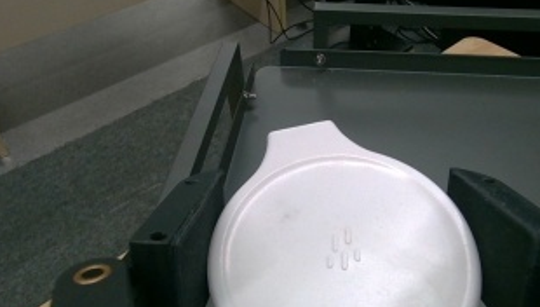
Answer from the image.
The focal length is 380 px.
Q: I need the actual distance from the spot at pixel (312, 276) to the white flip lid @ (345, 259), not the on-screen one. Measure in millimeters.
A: Approximately 8 millimetres.
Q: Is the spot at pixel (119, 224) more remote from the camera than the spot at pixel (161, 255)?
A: Yes.
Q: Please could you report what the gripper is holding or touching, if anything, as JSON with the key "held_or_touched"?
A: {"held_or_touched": "white round lid-like object with a tab"}
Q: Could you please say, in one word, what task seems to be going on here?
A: Grasping
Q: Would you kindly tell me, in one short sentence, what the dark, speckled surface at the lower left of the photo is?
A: It appears to be a carpeted floor.
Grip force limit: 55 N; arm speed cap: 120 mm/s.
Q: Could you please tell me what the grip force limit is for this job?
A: 55 N
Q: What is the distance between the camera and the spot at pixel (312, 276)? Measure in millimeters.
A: Approximately 82 millimetres.
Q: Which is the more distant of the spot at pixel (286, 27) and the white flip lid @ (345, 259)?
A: The spot at pixel (286, 27).
